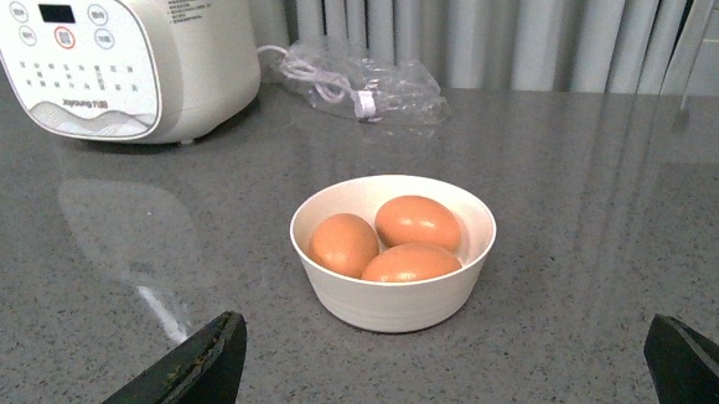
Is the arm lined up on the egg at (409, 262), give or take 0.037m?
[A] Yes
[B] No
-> [B]
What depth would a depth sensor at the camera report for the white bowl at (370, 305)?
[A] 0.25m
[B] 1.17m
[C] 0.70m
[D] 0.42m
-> [A]
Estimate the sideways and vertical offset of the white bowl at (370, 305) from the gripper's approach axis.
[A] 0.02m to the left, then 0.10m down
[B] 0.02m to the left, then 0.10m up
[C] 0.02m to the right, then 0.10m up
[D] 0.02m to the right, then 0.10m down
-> [A]
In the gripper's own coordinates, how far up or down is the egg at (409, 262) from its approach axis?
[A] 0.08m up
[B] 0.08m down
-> [B]
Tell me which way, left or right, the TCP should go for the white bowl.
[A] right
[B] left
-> [B]
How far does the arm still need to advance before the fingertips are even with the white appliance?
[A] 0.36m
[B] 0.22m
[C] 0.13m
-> [A]
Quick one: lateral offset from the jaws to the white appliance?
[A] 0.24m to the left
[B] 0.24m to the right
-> [A]
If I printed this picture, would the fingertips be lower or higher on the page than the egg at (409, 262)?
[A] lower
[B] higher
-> [A]
